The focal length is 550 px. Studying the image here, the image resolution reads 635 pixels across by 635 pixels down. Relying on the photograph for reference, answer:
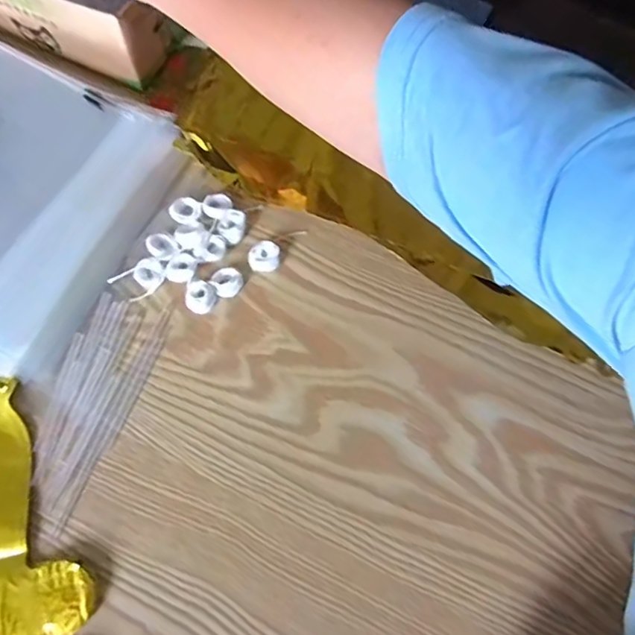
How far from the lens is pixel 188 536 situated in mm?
337

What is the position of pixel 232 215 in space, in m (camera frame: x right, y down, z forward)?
(-0.062, -0.074, 0.400)

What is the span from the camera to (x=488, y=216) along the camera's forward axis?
0.788 feet

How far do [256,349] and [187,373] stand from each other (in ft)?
0.160

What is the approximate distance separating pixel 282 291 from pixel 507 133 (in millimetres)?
206

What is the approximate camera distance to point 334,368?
1.214 feet

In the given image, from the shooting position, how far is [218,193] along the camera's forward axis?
40.5 centimetres

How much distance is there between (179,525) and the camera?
338 mm

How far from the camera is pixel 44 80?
16.42 inches

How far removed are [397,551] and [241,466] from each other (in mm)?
110

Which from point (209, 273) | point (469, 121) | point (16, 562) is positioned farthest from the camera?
point (209, 273)

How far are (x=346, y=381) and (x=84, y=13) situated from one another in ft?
1.057

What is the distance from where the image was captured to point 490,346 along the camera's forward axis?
381 mm

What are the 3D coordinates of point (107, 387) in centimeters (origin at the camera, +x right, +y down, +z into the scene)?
(-13.9, 4.6, 36.4)

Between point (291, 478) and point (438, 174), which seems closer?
point (438, 174)

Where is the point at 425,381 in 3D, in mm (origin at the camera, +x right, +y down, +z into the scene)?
(73, 44, 371)

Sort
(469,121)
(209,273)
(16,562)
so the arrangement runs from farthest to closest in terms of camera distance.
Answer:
(209,273) → (16,562) → (469,121)

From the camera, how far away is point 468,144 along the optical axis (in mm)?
231

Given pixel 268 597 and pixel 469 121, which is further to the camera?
pixel 268 597

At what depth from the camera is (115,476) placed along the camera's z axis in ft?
1.137

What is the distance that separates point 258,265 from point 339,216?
7.3 centimetres

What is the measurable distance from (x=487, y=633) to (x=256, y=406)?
0.632 ft

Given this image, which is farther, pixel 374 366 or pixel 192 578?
pixel 374 366
